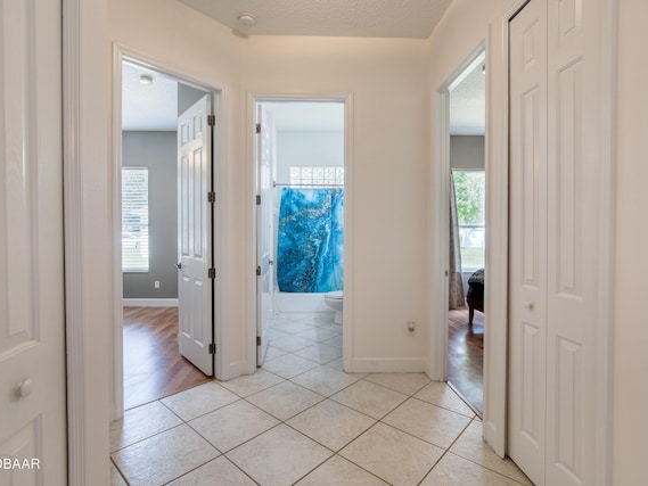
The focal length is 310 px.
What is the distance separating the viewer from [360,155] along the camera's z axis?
272 cm

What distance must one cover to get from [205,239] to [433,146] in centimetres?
205

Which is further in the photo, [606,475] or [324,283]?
[324,283]

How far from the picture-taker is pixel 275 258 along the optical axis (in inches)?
184

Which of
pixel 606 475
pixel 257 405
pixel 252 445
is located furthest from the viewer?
pixel 257 405

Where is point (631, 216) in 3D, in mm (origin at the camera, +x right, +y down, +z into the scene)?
(996, -85, 1064)

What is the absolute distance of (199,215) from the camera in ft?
8.76

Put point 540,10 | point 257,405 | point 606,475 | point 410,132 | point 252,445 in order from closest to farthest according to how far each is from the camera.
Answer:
point 606,475, point 540,10, point 252,445, point 257,405, point 410,132

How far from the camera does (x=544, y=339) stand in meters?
1.48

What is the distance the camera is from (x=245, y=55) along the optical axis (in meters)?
2.64

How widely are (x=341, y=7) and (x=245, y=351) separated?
110 inches

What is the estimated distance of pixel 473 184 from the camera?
217 inches

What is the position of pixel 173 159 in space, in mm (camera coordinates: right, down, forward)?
(-2540, -1399, 5195)

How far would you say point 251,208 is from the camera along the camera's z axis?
267 centimetres

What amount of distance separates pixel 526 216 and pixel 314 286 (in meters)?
3.38

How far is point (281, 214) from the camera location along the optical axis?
472 cm

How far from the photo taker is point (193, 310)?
2790 mm

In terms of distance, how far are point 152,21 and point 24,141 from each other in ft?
6.24

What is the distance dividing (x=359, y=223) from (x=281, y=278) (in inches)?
88.2

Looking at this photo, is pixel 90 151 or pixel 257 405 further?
pixel 257 405

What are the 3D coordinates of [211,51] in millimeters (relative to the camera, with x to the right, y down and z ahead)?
(-893, -1507, 2443)

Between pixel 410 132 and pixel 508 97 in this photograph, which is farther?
pixel 410 132

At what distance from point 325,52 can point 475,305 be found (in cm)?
346
